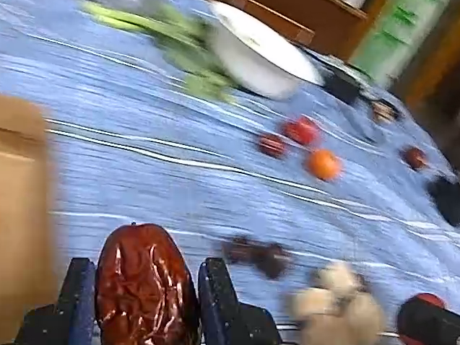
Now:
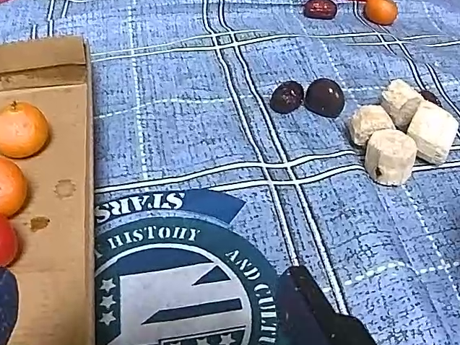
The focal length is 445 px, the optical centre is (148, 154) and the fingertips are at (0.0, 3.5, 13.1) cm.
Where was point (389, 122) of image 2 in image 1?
[328, 308]
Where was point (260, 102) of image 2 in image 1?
[207, 245]
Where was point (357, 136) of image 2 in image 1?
[297, 314]
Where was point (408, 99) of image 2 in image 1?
[347, 286]
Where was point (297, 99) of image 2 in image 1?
[245, 254]
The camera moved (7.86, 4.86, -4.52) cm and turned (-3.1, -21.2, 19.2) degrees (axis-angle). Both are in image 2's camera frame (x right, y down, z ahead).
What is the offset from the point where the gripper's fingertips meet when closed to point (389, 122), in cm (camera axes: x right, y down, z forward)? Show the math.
Same point in image 1: (328, 308)
Lens distortion: large, but it has little effect on this depth
Corrected for the turn = (328, 308) rotated by (3.1, 21.2, -19.2) degrees = (612, 204)
Parallax in x = 612 - 389 = 223 px
Pixels from centre = 612 - 148 = 464 px
Depth = (focal length * move right - pixels from centre * move ahead) / parallax = (445 * 7.86 - 464 * (-4.52)) / 223 = (3497.7 - (-2097.28)) / 223 = 5594.98 / 223 = 25.1 cm
Right of the camera ≈ 15.2 cm
Down from the camera ≈ -2.1 cm
Offset = (right, down, depth) - fingertips = (15.2, -2.1, 25.1) - (0.0, 3.5, 13.1) = (15.2, -5.6, 12.0) cm
Is that point where the fingertips would close? no
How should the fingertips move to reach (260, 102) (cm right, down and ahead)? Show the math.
Same point in image 1: (207, 245)
Lens distortion: small
Corrected for the turn = (207, 245) rotated by (3.1, 21.2, -19.2) degrees = (415, 174)
Parallax in x = 415 - 260 = 155 px
Pixels from centre = 415 - 148 = 267 px
Depth = (focal length * move right - pixels from centre * move ahead) / parallax = (445 * 7.86 - 267 * (-4.52)) / 155 = (3497.7 - (-1206.84)) / 155 = 4704.54 / 155 = 30.4 cm
Right of the camera ≈ 7.9 cm
Down from the camera ≈ -3.7 cm
Offset = (right, down, depth) - fingertips = (7.9, -3.7, 30.4) - (0.0, 3.5, 13.1) = (7.9, -7.2, 17.3) cm
Is that point where the fingertips would close? no
